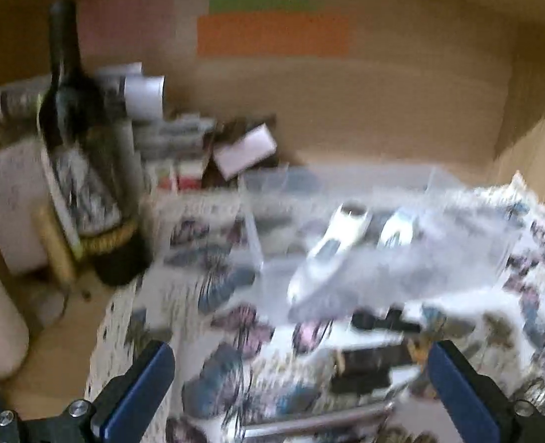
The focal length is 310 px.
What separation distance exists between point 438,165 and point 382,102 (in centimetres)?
16.1

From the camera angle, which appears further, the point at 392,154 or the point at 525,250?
the point at 392,154

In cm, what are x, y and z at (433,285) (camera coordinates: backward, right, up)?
(-24.8, 14.7, -5.7)

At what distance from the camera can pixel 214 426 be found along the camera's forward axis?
0.543 feet

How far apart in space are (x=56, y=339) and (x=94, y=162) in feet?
0.572

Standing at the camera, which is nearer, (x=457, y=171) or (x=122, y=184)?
(x=122, y=184)

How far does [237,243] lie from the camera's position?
336mm

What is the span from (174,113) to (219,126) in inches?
2.58

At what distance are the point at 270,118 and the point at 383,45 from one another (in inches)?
7.86

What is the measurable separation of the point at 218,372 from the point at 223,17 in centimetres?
40.1

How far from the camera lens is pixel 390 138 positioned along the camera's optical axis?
447 mm

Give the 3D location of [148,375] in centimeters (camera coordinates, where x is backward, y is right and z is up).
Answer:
(-8.2, -4.1, -4.7)

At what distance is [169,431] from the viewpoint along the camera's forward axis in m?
0.157

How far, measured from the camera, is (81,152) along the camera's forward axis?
21.8 centimetres

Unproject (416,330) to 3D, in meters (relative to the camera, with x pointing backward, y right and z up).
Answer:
(-0.229, 0.123, -0.092)

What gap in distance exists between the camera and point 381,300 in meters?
0.244

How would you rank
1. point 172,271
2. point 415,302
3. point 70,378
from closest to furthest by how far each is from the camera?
1. point 70,378
2. point 415,302
3. point 172,271

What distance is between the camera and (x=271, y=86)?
393 mm

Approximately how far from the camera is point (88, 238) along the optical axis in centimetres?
25.6

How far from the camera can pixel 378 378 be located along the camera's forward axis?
0.626 feet

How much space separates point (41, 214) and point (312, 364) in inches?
12.03

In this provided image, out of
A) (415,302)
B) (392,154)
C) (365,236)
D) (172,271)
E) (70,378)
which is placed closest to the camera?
(70,378)
